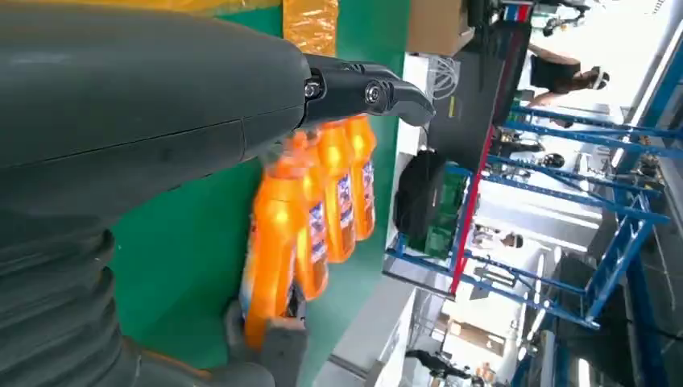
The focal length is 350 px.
The surface at (x=243, y=230) has a depth from the camera of 46.1 cm.
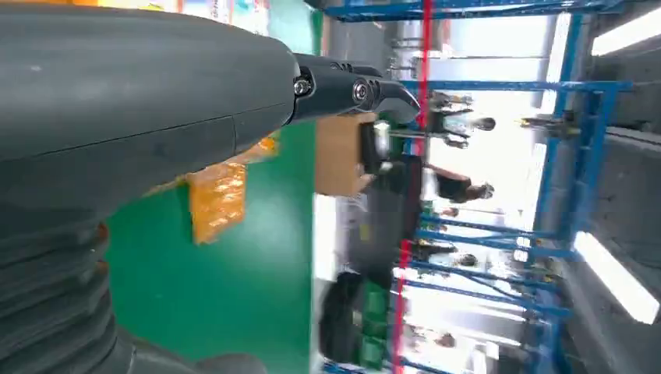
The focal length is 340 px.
The surface at (x=256, y=20) has a depth from the camera of 55.3 cm.
